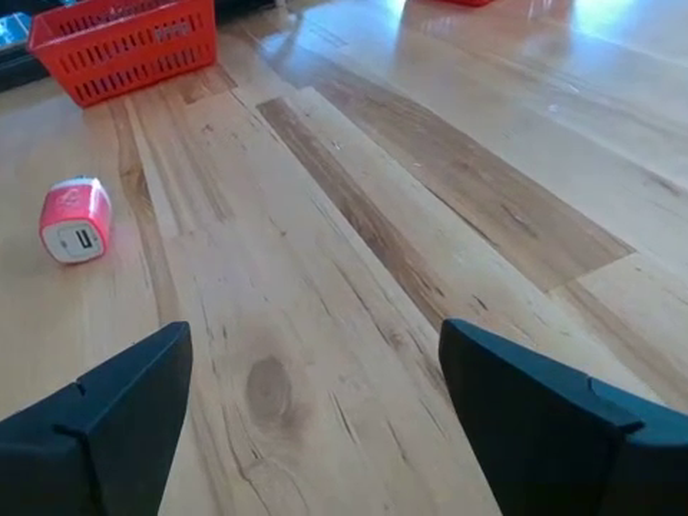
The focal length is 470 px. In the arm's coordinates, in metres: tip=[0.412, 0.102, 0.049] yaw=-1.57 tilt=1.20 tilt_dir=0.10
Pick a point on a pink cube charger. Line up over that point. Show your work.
Pink cube charger: pixel (76, 215)
Spot straight below the gripper: (362, 448)
Offset right in the image ≈ -0.119 m
Offset up in the image ≈ 0.111 m
Image right, in the arm's axes = (cos(yaw), sin(yaw)) = (cos(-1.57), sin(-1.57)) = (0.001, -1.000)
Image up, in the arm's axes = (-sin(yaw), cos(yaw)) = (1.000, 0.001)
Move = offset right × image right + offset up × image up = -0.119 × (0.001, -1.000) + 0.111 × (1.000, 0.001) = (0.111, 0.119) m
Target = tip + move = (0.412, 0.102) + (0.111, 0.119) = (0.523, 0.221) m
Distance to move = √(0.111² + 0.119²) = 0.163 m
Lined up before the move (within 0.02 m)? 0.163 ≥ 0.02, so no
